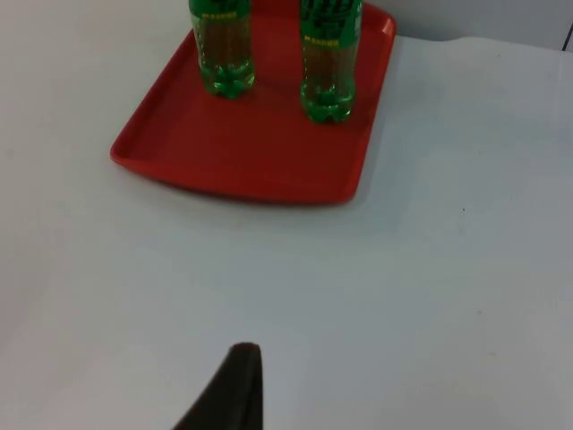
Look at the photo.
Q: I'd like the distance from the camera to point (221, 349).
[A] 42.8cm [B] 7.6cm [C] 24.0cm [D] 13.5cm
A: [A]
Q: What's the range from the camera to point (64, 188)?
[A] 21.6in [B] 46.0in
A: [A]
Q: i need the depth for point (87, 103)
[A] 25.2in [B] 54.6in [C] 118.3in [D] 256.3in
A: [A]
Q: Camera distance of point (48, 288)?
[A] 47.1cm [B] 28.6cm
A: [A]
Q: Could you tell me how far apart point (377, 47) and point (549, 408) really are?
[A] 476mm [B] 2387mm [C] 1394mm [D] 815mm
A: [A]
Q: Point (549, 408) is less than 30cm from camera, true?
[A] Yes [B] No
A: [B]
